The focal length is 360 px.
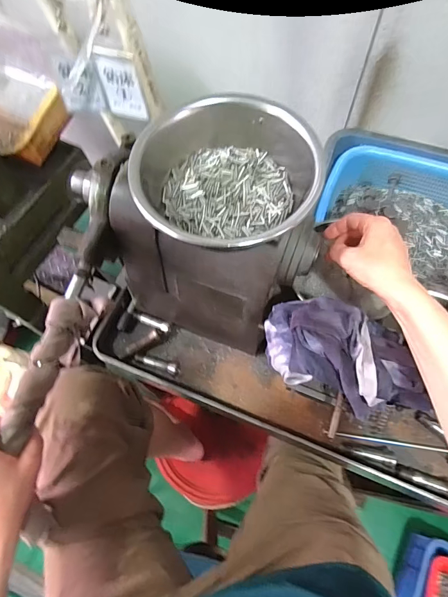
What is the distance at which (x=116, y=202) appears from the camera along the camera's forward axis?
41.9 centimetres

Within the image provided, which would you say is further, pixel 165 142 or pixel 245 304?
pixel 165 142

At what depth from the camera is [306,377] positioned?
1.303ft

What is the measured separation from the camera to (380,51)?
23.97 inches

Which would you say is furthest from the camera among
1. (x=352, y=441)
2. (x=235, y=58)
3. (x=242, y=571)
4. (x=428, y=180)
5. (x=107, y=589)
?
(x=235, y=58)

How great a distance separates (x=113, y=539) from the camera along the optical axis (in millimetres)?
395

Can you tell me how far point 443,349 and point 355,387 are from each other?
9.2 centimetres

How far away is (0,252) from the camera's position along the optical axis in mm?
718

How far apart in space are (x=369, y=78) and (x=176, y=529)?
46.96 inches

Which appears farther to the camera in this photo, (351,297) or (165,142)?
(165,142)

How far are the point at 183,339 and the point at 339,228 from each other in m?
0.338

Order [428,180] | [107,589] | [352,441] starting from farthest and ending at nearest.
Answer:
[428,180]
[352,441]
[107,589]

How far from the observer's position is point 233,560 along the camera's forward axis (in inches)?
16.17

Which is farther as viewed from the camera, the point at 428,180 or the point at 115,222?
the point at 428,180

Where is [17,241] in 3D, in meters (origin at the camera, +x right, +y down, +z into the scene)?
(-0.420, -0.116, 0.737)

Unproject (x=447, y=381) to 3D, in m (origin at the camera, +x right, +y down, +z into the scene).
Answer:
(0.184, 0.068, 0.298)

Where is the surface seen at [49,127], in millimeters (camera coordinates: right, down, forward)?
(-368, -361, 764)

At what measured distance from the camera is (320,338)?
1.238 ft

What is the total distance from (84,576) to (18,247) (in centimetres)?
60.9

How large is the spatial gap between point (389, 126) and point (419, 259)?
0.288 metres

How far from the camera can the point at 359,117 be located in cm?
72.5

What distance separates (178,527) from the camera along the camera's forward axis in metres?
1.040

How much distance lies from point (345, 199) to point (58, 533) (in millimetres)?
658
